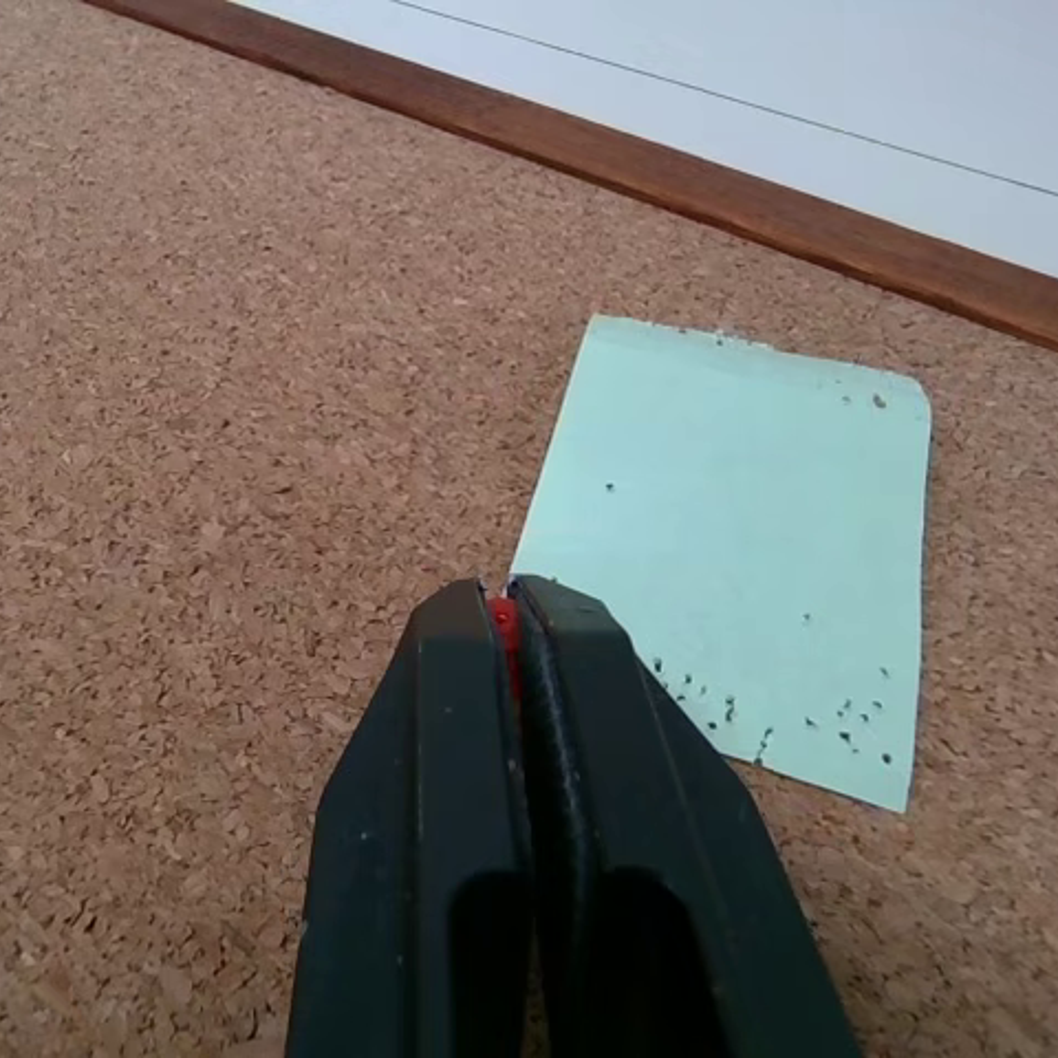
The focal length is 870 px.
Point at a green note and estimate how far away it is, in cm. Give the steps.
Position in the image: (743, 549)
Opposite edges: (528, 511), (920, 598)
Apparent size = √((920 − 528)² + (598 − 511)²) = 402 px
True size ≈ 5.2 cm
Distance from the camera = focal length × true size ÷ apparent size = 870 × 5.2 ÷ 402 = 11.3 cm
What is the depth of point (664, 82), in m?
0.227
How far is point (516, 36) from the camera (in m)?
0.242
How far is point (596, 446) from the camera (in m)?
0.126
